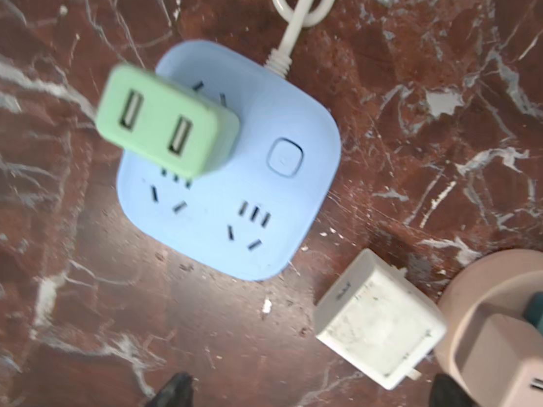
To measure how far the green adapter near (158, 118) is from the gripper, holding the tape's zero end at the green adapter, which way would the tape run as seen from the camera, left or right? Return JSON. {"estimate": "right"}
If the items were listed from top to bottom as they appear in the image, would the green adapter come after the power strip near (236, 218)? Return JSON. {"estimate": "no"}
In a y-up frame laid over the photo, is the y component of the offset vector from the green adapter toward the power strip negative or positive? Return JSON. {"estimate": "negative"}
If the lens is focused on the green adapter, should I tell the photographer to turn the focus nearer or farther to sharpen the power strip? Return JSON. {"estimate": "farther"}
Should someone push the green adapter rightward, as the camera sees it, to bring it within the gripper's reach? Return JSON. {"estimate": "yes"}
